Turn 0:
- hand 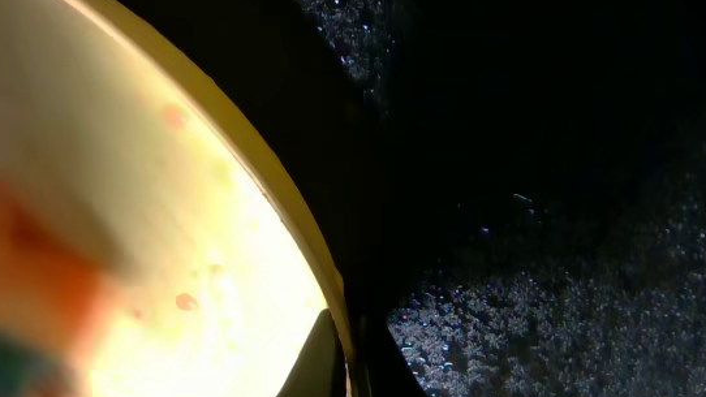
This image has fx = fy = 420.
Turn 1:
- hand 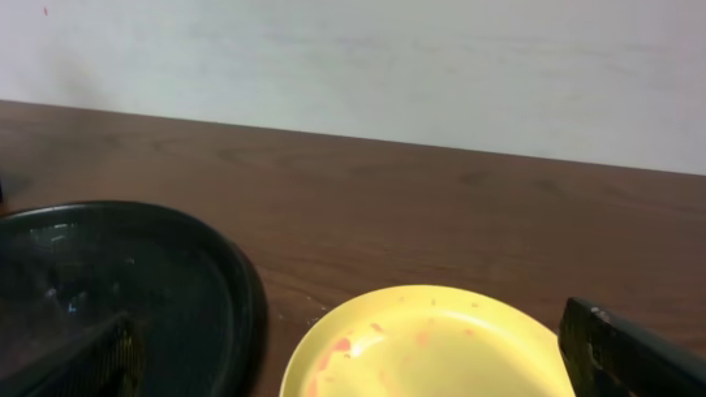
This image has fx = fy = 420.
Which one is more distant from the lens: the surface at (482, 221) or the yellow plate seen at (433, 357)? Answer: The surface at (482, 221).
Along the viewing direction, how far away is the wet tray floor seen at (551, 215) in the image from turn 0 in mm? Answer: 79 millimeters.
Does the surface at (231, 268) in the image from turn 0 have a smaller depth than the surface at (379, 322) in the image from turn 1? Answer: Yes.
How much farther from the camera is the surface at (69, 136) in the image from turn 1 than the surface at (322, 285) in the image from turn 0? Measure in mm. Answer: 554 millimeters.
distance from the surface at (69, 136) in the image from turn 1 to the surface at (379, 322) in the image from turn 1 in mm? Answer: 600 millimeters.
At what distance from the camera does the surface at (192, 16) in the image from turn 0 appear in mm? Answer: 82 millimeters.
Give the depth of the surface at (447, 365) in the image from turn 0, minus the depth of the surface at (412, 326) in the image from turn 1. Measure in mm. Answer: -211 millimeters.
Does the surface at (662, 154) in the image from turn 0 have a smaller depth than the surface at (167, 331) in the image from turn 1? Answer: Yes.
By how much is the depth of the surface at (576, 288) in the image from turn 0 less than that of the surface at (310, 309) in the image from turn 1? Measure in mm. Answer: 257 millimeters.
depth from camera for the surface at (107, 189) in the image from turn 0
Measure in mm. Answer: 102 millimeters.
